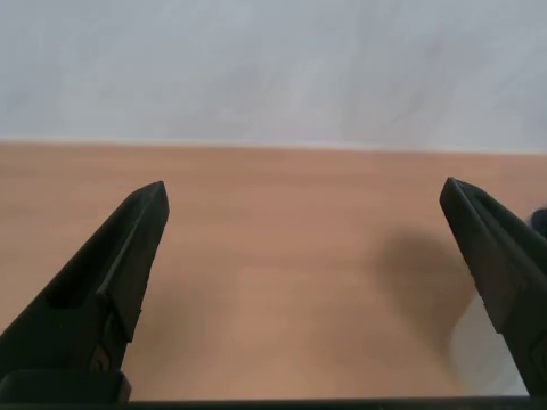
(1) Tell me how far into the scene the spot at pixel [385, 170] sits, measured from the camera. (Unit: centimetres)
Solution: 75.2cm
(2) If I'm looking through this camera, how far away is the spot at pixel [372, 318] in centimetres?
Solution: 48.1cm
(3) Depth estimate for the spot at pixel [199, 235], please. (Unit: centimetres)
Solution: 58.0cm
(4) Can you tell how far the spot at pixel [320, 382] is from the camera in centimetres?
Solution: 41.4cm
(5) For this image, is the spot at pixel [219, 367] less than 87cm away from the camera?
Solution: yes
